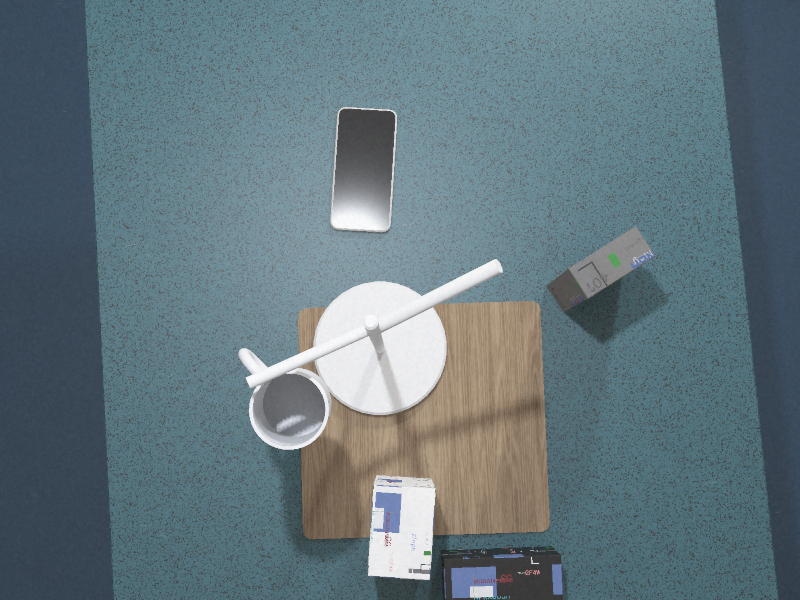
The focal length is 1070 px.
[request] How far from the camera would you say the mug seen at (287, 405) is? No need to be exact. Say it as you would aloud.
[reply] One hundred five centimetres.
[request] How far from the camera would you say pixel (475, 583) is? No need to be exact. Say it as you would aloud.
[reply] One hundred twenty centimetres.
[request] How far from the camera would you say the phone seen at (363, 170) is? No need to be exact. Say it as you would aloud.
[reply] One hundred thirty-one centimetres.
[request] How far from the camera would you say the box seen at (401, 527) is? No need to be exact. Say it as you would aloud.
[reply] One hundred thirteen centimetres.
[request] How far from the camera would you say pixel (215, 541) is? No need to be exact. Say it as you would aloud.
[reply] One hundred twenty-eight centimetres.
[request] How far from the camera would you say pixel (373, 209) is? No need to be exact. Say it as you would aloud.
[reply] One hundred thirty-one centimetres.
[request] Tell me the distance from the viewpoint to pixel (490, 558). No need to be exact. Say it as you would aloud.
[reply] One hundred twenty centimetres.
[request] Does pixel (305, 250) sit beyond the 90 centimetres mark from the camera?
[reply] Yes.
